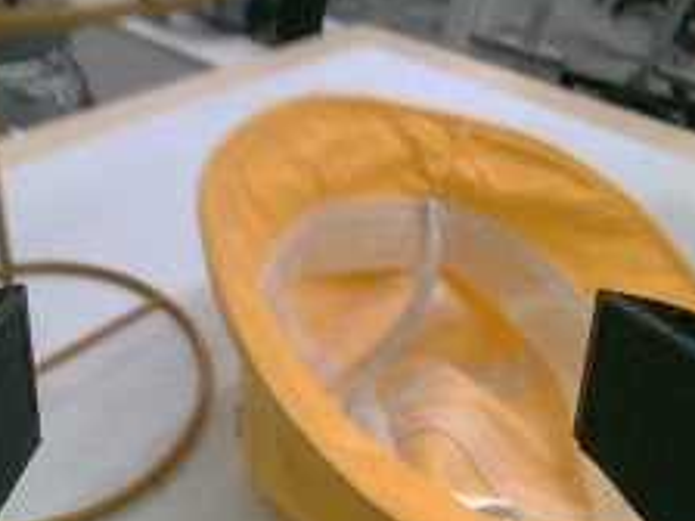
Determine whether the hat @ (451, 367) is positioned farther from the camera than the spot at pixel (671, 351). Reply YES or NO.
YES
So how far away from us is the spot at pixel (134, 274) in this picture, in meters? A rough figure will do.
0.34 m
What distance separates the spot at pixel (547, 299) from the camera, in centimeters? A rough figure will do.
31 cm
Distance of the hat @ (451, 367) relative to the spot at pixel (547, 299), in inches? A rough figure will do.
2 in
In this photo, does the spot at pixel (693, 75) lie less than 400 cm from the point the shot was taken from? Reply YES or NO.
YES
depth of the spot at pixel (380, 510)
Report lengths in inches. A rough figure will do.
6 in
